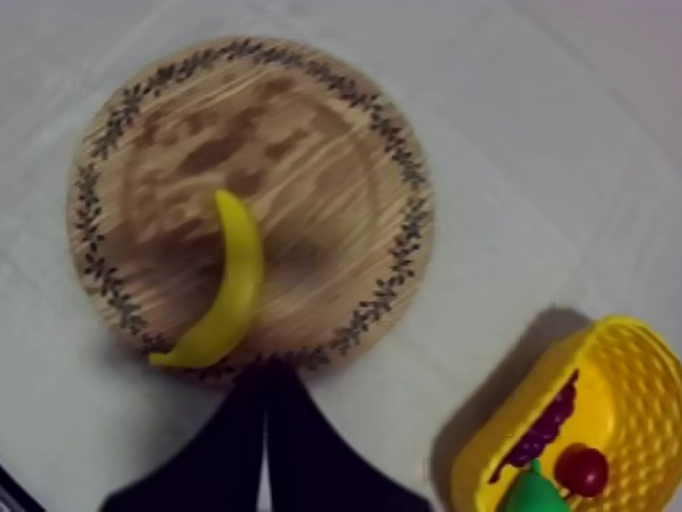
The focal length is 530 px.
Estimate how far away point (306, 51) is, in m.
0.447
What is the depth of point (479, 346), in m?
0.426
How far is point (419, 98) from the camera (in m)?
0.460
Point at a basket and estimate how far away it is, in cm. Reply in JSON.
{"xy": [645, 368], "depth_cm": 37.2}
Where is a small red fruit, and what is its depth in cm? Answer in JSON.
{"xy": [581, 469], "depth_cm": 38.6}
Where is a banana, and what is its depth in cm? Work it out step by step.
Pixel: (229, 278)
Endpoints: (189, 368), (251, 215)
Apparent size = √((251 - 189)² + (368 - 215)²) = 165 px
Real size ≈ 12.2 cm
Depth = focal length · real size / apparent size = 530 · 12.2 / 165 = 39.2 cm
